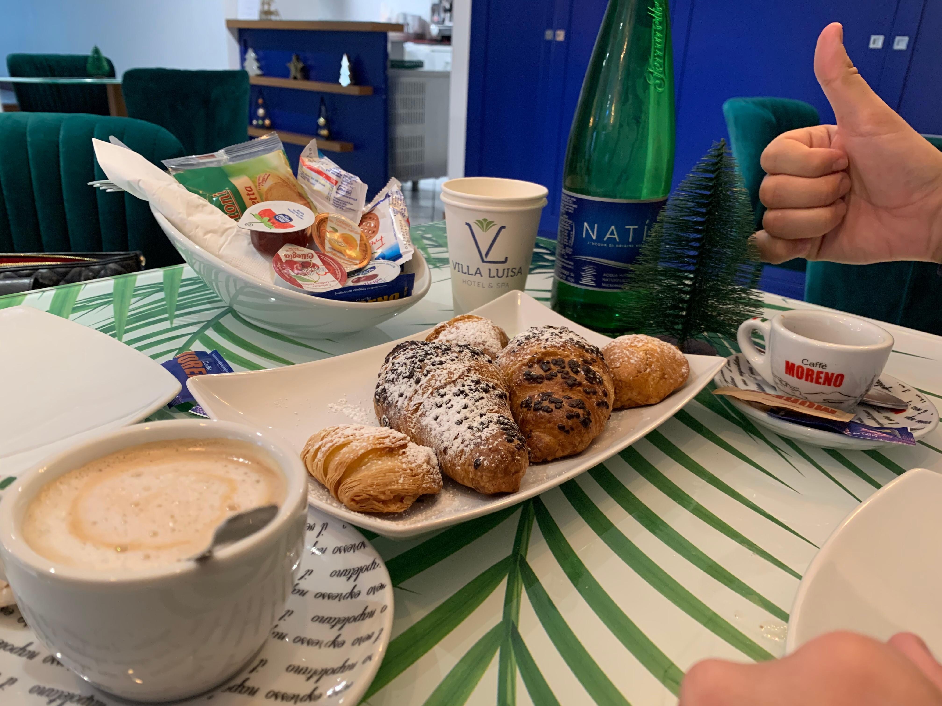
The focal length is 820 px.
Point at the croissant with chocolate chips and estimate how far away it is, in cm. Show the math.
Position in the image: (454, 412)
Edges: (394, 348), (520, 480)
Apparent span = √((520 − 394)² + (480 − 348)²) = 182 px
Actual span ≈ 8.5 cm
Distance = focal length × actual span / apparent span = 820 × 8.5 / 182 = 38.3 cm
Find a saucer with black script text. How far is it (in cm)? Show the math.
Position in the image: (862, 413)
Edges: (713, 381), (937, 425)
Apparent span = √((937 − 713)² + (425 − 381)²) = 228 px
Actual span ≈ 12.1 cm
Distance = focal length × actual span / apparent span = 820 × 12.1 / 228 = 43.5 cm
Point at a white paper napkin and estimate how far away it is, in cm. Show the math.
Position in the image: (184, 208)
Edges: (91, 140), (272, 276)
Apparent span = √((272 − 91)² + (276 − 140)²) = 226 px
Actual span ≈ 14.8 cm
Distance = focal length × actual span / apparent span = 820 × 14.8 / 226 = 53.7 cm
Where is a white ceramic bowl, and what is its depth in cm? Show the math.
Position in the image: (286, 300)
Edges: (155, 217), (407, 308)
Apparent span = √((407 − 155)² + (308 − 217)²) = 268 px
Actual span ≈ 16.5 cm
Distance = focal length × actual span / apparent span = 820 × 16.5 / 268 = 50.5 cm
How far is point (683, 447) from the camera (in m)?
0.430
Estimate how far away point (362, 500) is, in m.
0.332
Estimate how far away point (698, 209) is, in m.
0.501
